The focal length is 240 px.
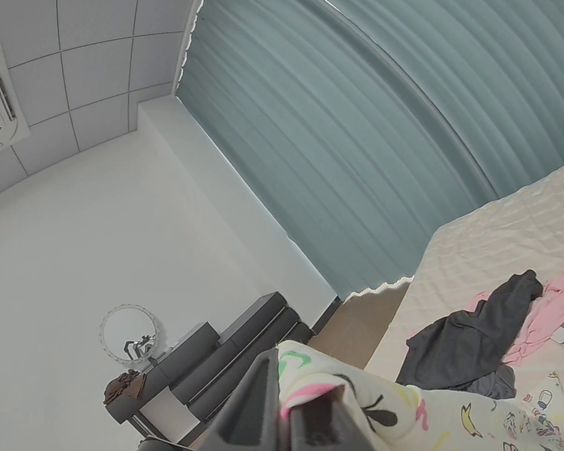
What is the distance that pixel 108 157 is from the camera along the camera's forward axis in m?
2.211

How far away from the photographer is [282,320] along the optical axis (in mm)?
2054

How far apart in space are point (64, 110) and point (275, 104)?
6.111 ft

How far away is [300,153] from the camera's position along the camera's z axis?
72.71 inches

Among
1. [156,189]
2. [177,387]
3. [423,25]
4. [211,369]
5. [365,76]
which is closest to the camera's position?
[423,25]

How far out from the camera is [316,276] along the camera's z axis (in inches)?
93.90

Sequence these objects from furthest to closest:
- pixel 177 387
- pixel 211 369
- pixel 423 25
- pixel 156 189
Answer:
pixel 156 189, pixel 211 369, pixel 177 387, pixel 423 25

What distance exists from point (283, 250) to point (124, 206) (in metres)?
1.632

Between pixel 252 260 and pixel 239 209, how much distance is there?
49.5 cm

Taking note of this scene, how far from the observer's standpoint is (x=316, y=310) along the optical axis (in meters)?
2.245

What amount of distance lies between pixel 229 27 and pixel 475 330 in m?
2.312

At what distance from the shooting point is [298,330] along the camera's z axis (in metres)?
2.081

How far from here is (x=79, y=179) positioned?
1.972 metres

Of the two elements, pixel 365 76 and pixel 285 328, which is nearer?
pixel 365 76

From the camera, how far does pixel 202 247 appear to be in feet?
7.663

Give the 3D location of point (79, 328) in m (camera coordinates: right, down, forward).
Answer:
(-1.658, 0.850, 1.527)

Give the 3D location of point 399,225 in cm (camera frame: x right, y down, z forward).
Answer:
(82.7, 0.0, 162.1)

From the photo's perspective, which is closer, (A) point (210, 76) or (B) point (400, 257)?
(B) point (400, 257)

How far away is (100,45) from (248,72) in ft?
4.047

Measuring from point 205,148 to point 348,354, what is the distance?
2257 mm

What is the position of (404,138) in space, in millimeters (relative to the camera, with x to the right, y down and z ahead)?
(724, -509, 1298)

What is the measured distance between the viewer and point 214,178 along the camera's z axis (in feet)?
7.432

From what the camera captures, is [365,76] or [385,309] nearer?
[365,76]
